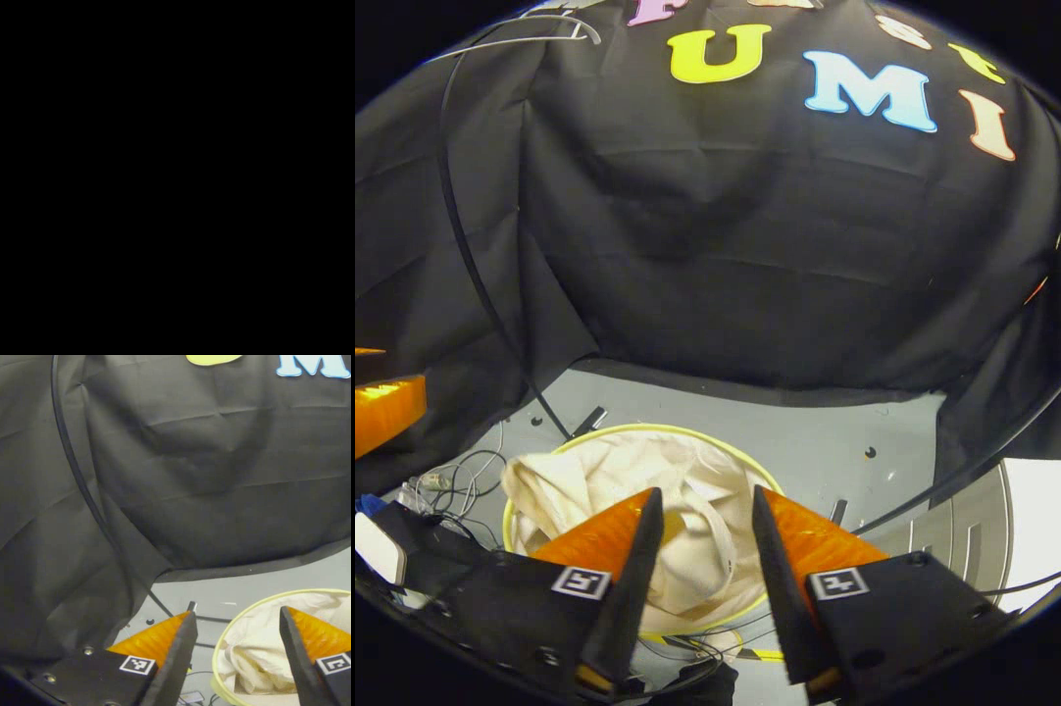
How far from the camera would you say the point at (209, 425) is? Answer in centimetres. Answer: 69.2 cm.
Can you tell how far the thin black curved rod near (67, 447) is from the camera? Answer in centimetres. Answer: 43.7 cm.
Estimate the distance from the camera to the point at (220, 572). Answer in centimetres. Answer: 115.6 cm.
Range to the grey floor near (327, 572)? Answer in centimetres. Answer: 86.9 cm.
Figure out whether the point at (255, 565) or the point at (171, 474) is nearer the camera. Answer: The point at (171, 474).
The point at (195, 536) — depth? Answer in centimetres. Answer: 103.6 cm.
